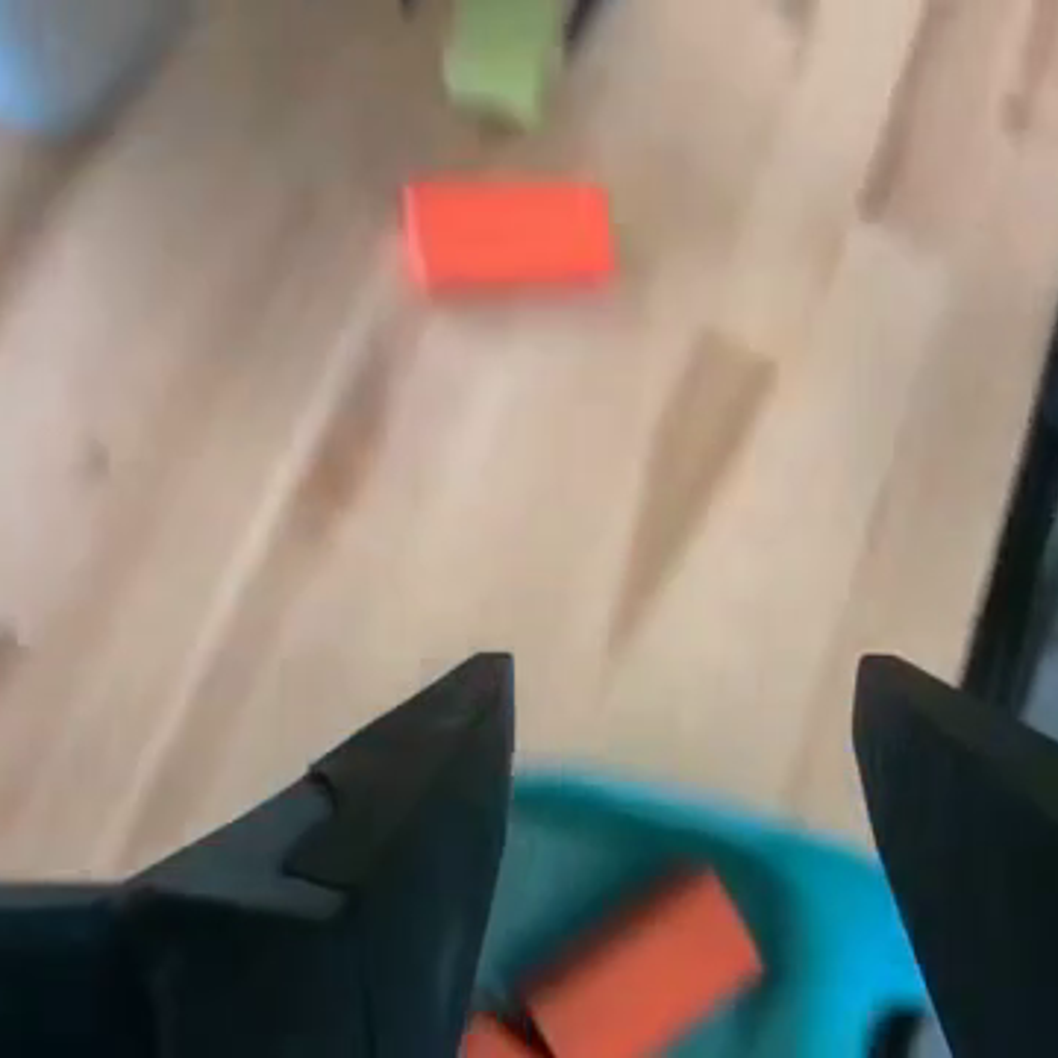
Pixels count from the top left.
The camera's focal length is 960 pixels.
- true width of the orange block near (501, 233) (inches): 1.2
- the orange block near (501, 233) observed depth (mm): 285
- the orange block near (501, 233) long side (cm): 6.3
